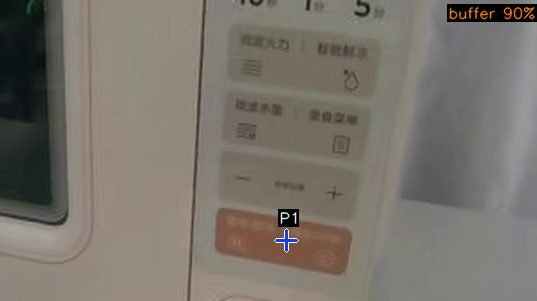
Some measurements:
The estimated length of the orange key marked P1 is 2.4 inches.
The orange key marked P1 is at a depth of 11.9 inches.
